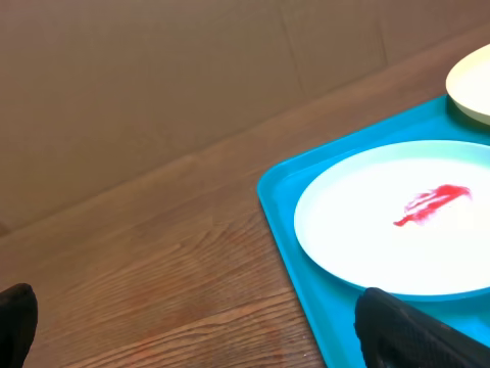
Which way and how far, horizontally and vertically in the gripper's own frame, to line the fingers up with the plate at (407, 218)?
right: 7.1 in / down: 3.1 in

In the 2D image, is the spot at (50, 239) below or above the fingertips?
above

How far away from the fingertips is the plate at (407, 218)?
10.3 in

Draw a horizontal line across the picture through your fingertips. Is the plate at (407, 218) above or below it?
above

